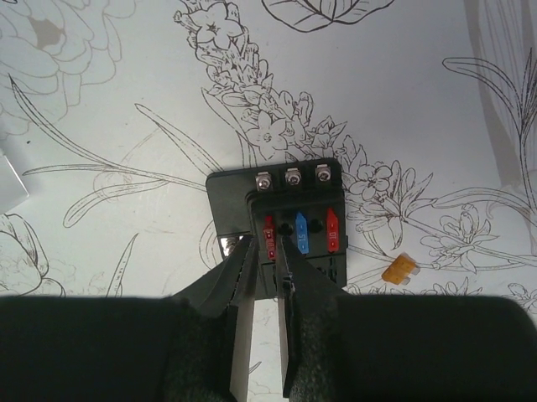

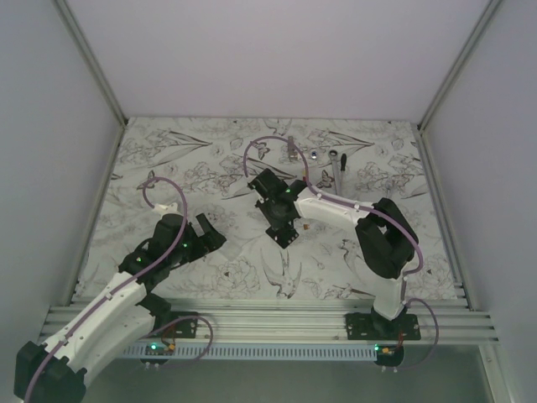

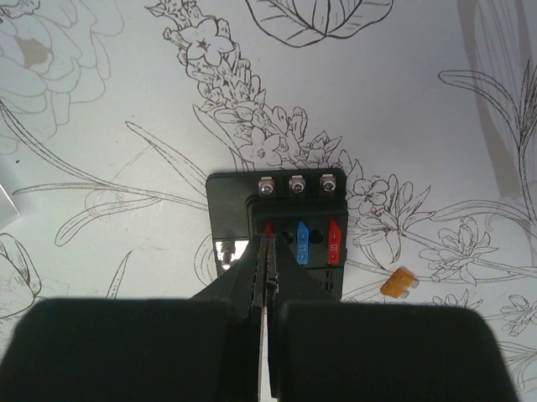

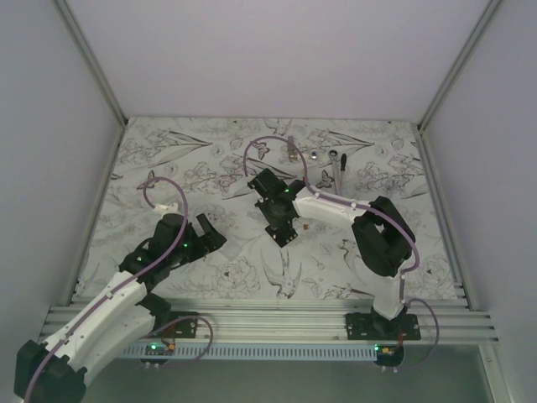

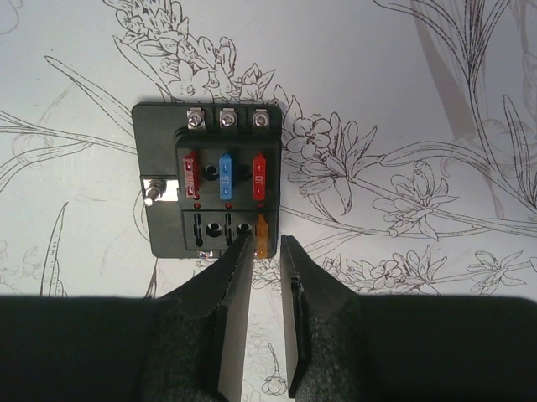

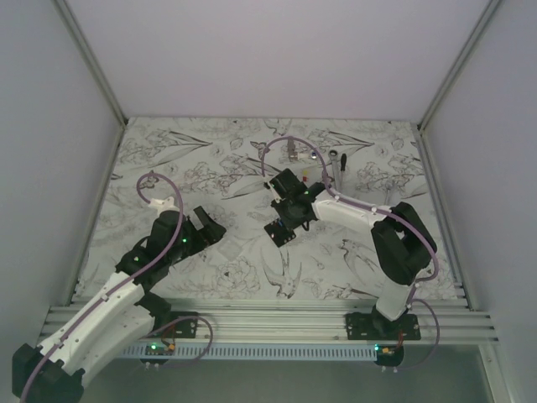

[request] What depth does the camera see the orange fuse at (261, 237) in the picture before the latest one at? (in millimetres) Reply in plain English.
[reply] That's 166 mm.
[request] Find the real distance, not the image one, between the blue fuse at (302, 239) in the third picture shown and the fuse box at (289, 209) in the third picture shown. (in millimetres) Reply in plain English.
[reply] 16 mm
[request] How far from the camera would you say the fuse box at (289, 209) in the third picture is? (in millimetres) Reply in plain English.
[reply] Depth: 161 mm.
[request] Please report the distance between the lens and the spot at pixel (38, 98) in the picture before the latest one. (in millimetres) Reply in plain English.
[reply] Its depth is about 153 mm.
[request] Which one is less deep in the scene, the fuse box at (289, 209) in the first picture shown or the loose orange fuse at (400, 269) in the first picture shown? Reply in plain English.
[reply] The fuse box sits closer.
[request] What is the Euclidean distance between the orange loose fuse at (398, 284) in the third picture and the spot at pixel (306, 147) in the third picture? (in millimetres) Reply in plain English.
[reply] ~105 mm
